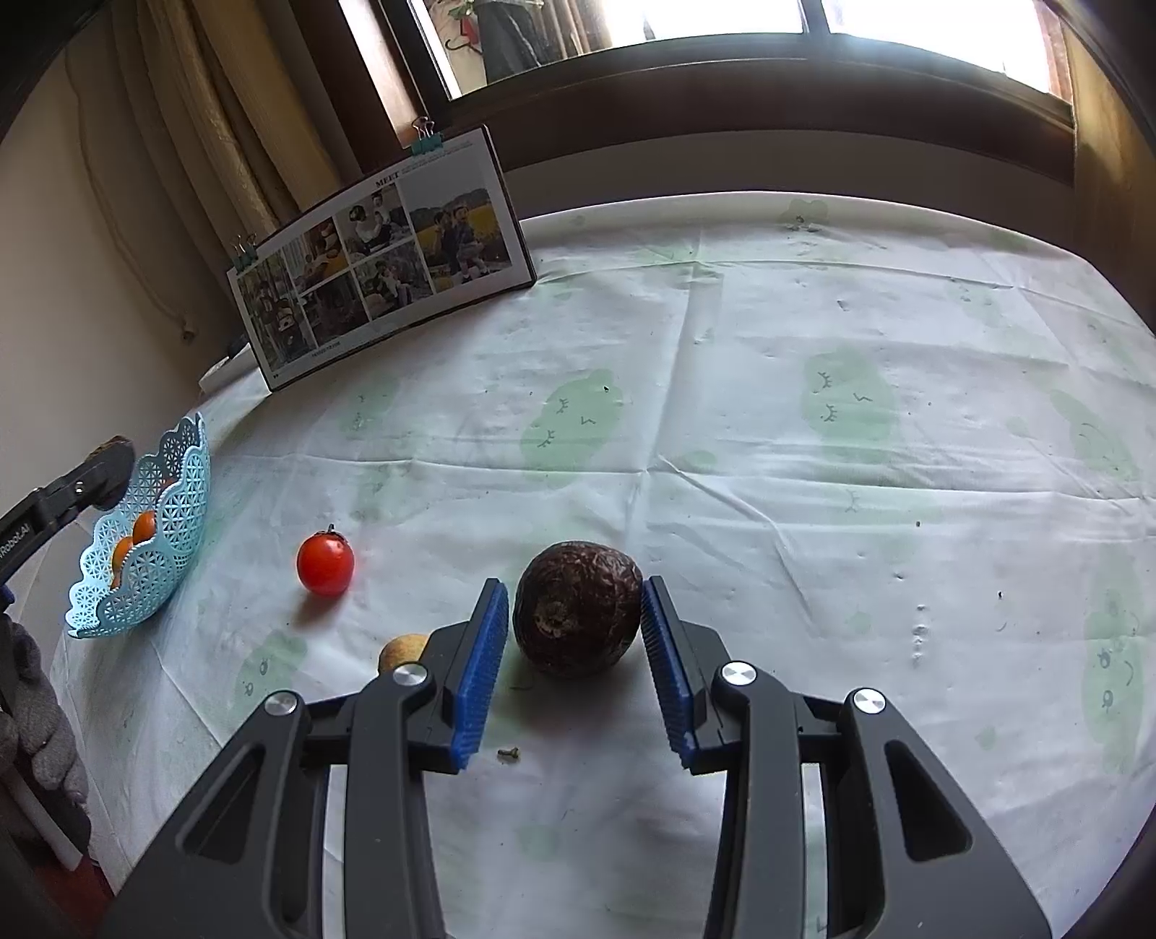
Give me the width of the dark wrinkled fruit, please.
[a] 33 millimetres
[b] 22 millimetres
[a]

distance from camera to the dark wrinkled fruit?
[a] 70 millimetres
[b] 46 millimetres
[c] 107 millimetres
[c]

Where along the depth axis is the cherry tomato @ x=326, y=555, counting from the camera?
[a] 36 millimetres
[b] 76 millimetres
[c] 162 millimetres
[d] 17 millimetres
[c]

